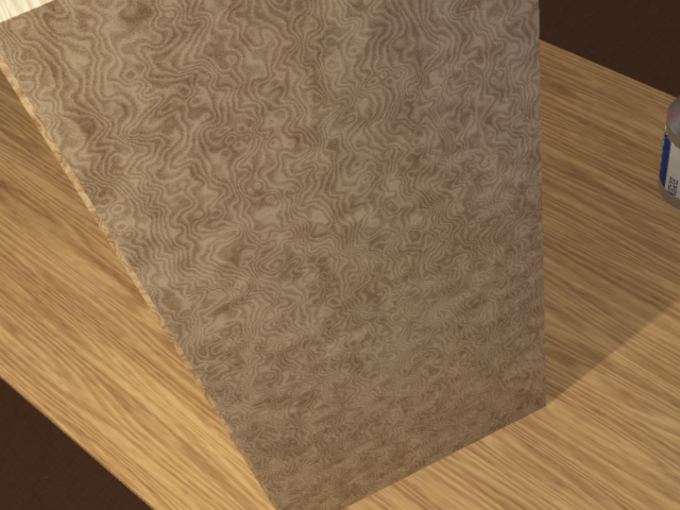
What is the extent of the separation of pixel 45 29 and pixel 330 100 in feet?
0.44

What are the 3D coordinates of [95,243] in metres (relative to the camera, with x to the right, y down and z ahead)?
(-0.235, -0.011, 0.972)

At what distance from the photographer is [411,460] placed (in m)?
0.76

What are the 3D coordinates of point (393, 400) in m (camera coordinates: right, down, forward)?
(0.036, 0.098, 0.680)

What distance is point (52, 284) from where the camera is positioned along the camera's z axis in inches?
37.48

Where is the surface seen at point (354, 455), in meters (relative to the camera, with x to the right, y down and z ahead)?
(0.010, 0.143, 0.715)

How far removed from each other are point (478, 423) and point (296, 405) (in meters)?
0.19

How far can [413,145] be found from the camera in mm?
496

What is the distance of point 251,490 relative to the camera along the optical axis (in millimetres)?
797

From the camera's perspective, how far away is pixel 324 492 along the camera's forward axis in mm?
739

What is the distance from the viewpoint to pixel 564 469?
761mm

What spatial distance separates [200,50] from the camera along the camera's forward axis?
40.1cm

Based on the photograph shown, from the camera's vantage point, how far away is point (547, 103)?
974 millimetres

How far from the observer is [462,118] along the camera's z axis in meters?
0.50

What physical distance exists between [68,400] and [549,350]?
1.356ft

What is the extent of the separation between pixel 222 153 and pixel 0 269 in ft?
1.96

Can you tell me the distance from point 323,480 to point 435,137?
32.2cm
